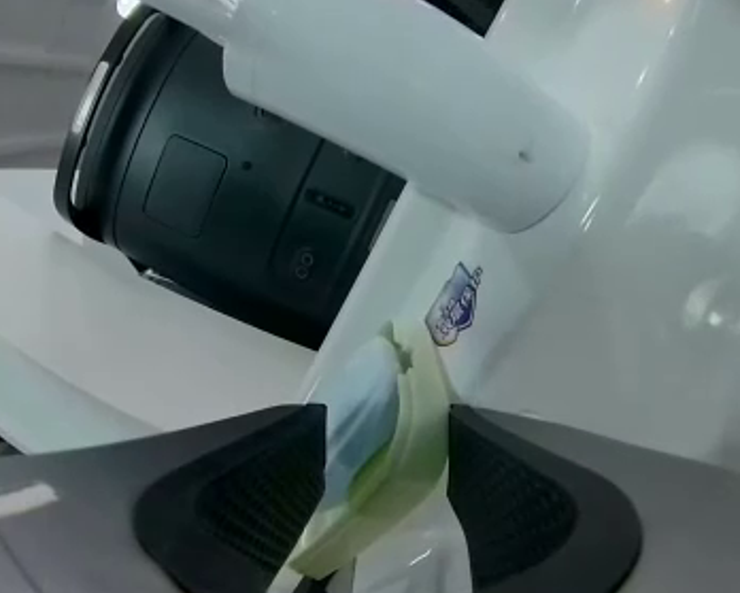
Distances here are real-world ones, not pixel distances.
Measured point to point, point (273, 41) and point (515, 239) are 10cm apart.
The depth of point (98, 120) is 41cm.
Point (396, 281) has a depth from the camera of 18cm.
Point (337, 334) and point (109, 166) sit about 58cm from each other.
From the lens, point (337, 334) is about 22cm away.
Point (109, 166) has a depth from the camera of 47cm.
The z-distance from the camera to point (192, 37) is 44cm.
